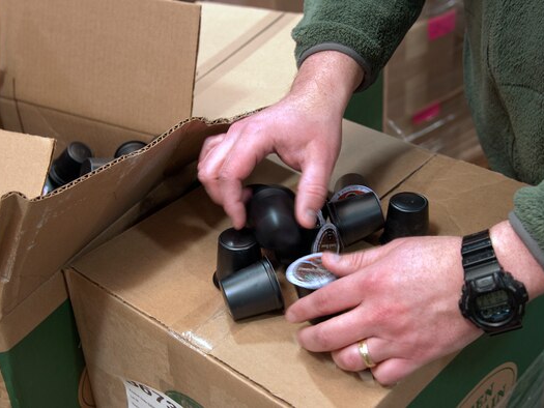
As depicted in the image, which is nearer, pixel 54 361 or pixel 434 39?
pixel 54 361

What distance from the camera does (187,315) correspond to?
65cm

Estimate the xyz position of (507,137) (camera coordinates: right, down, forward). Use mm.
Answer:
(310, -88, 874)

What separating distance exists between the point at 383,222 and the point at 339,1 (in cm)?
29

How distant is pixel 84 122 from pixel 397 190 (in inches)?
17.8

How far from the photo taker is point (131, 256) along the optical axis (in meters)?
0.73

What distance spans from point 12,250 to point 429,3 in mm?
1473

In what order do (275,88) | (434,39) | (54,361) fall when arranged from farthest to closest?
1. (434,39)
2. (275,88)
3. (54,361)

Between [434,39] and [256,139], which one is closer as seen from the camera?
[256,139]

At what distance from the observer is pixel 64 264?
2.36ft

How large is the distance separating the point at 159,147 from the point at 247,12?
0.69 meters

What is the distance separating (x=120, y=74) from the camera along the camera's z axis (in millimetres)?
882

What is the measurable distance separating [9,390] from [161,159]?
0.94 ft

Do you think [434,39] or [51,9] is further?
[434,39]

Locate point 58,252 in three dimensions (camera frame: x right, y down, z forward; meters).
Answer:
(-0.22, 0.05, 0.68)

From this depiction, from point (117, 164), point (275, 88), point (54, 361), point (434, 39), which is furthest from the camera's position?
point (434, 39)

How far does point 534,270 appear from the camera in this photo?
1.84 ft

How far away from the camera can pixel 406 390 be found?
594mm

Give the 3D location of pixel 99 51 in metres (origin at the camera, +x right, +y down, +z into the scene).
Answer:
(-0.23, -0.20, 0.88)

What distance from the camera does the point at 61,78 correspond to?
0.92m

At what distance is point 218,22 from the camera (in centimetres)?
128

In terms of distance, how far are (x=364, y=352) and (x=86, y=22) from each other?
583 millimetres

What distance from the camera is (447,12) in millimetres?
1752
